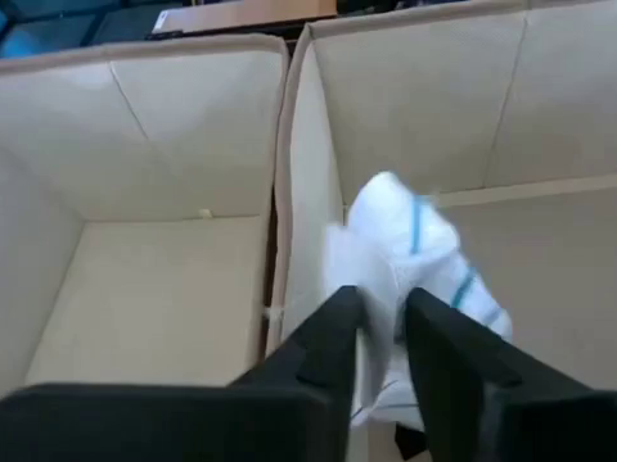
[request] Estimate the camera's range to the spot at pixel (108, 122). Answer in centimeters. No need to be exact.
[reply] ~35 cm
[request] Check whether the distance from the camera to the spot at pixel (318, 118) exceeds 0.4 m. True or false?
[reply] False
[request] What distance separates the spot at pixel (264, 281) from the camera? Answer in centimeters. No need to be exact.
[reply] ~18 cm
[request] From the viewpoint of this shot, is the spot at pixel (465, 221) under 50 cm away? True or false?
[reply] True
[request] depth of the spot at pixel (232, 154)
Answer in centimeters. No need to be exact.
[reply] ~36 cm
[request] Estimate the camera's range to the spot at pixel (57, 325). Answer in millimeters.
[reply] ~414 mm
